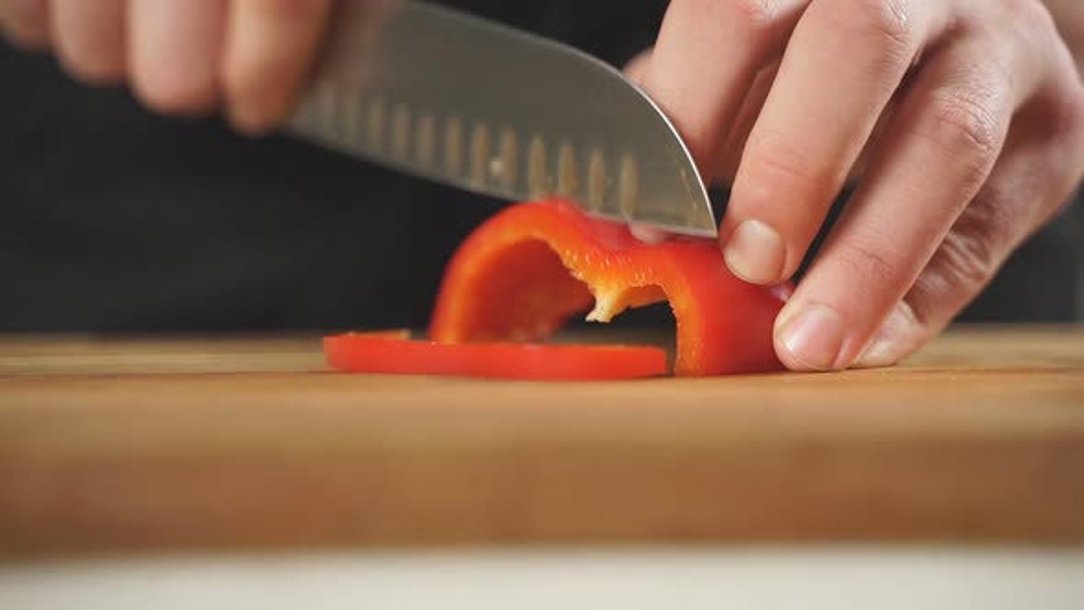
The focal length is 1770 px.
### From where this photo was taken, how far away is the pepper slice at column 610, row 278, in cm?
approx. 33.8cm

